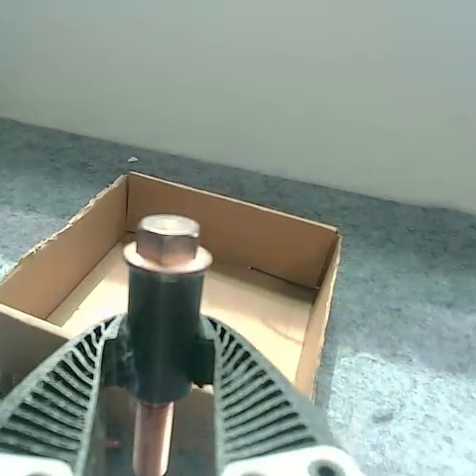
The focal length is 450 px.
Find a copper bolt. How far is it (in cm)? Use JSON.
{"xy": [153, 420], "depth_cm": 12.3}
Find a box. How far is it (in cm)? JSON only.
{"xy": [270, 278], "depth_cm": 32.1}
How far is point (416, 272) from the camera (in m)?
0.35
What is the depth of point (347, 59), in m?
0.39
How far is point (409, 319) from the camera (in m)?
0.30
